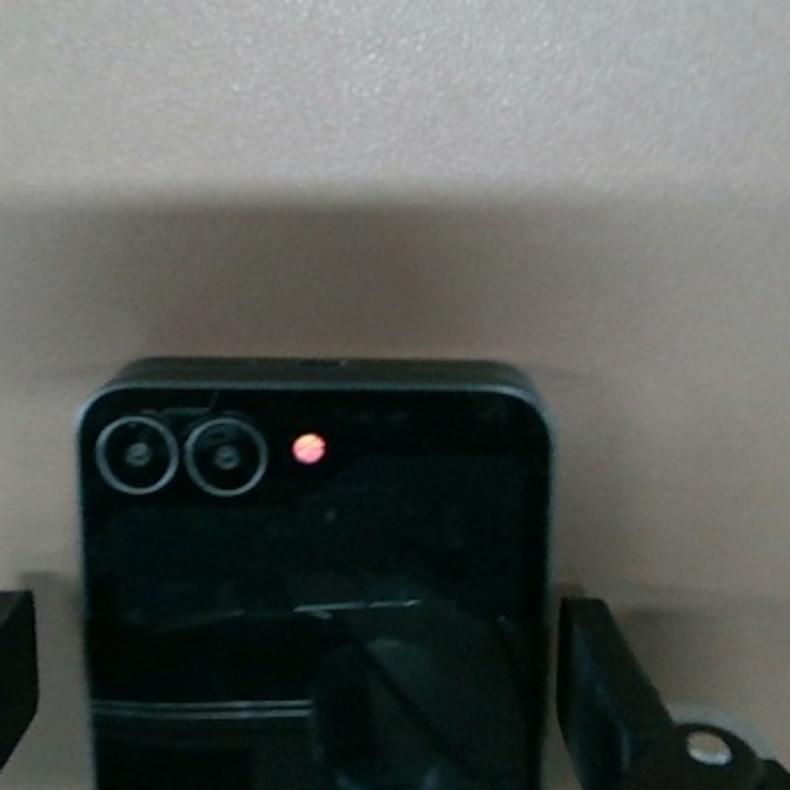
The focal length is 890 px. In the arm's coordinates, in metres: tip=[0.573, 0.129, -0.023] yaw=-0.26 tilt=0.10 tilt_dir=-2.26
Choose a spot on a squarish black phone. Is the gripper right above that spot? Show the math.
Squarish black phone: pixel (314, 571)
Going straight down, the gripper lands at: (299, 615)
Error right in the picture ≈ 0.005 m
Error up in the picture ≈ 0.024 m
Picture right, in the arm's axes = (cos(yaw), sin(yaw)) = (cos(-0.26), sin(-0.26)) = (0.966, -0.257)
Picture up, in the arm's axes = (-sin(yaw), cos(yaw)) = (0.257, 0.966)
Move = error right × picture right + error up × picture up = 0.005 × (0.966, -0.257) + 0.024 × (0.257, 0.966) = (0.011, 0.022) m
New position = tip + move = (0.573, 0.129) + (0.011, 0.022) = (0.584, 0.151) m
Distance to move = √(0.011² + 0.022²) = 0.025 m
Lined up (within 0.02 m)? 0.025 ≥ 0.02, so no
